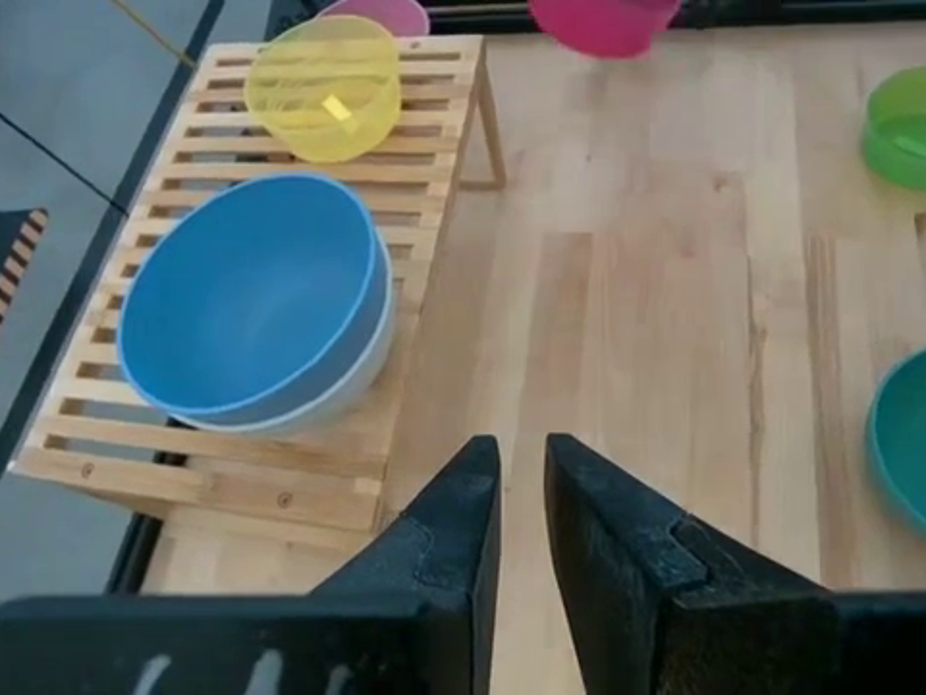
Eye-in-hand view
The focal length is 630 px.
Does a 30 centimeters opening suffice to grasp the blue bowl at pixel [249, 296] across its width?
yes

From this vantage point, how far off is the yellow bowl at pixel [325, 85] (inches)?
Its depth is about 19.6 inches.

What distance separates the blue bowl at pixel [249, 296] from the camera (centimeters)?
Around 38.4 centimeters.

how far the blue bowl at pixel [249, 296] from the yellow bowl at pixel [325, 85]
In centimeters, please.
Straight line: 21.2 centimeters.

